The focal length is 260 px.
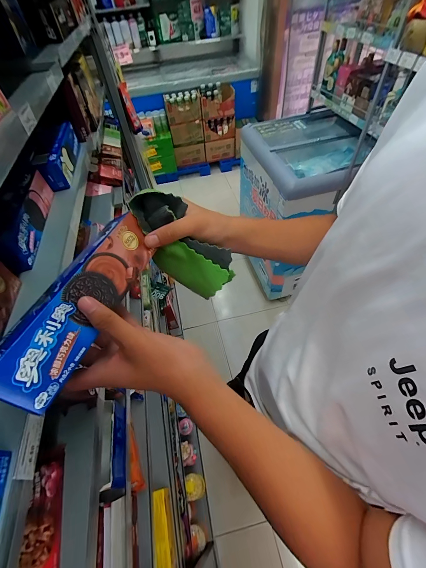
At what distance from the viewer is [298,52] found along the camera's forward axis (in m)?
2.116

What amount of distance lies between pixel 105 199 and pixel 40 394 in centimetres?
72.0

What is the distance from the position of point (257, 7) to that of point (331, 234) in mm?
2735

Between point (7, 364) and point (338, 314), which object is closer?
point (7, 364)

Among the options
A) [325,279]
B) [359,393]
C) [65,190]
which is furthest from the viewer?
[65,190]

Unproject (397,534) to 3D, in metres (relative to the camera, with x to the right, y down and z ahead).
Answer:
(0.140, 0.191, 0.195)

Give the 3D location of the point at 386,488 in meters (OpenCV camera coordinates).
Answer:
(0.133, 0.156, 0.196)

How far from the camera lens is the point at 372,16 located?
91.8 cm

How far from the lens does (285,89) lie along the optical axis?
7.514ft

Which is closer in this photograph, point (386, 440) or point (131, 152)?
point (386, 440)

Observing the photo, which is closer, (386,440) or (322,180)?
(386,440)

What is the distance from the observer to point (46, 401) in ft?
0.702

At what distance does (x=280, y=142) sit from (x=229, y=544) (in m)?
1.822

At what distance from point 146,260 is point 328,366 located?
0.229 m

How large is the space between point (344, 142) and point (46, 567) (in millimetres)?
1658

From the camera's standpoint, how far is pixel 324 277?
274 millimetres

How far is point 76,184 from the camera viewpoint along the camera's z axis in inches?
21.29

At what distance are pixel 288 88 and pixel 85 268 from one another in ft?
9.277

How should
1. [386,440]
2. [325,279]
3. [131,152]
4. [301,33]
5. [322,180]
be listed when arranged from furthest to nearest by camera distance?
[301,33] > [131,152] > [322,180] > [325,279] > [386,440]

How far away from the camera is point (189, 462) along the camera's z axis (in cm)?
111.2

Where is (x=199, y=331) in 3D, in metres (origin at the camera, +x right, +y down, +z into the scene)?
(-0.088, 0.316, 1.687)

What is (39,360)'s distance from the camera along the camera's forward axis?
0.701 ft

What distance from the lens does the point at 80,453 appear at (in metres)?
0.411
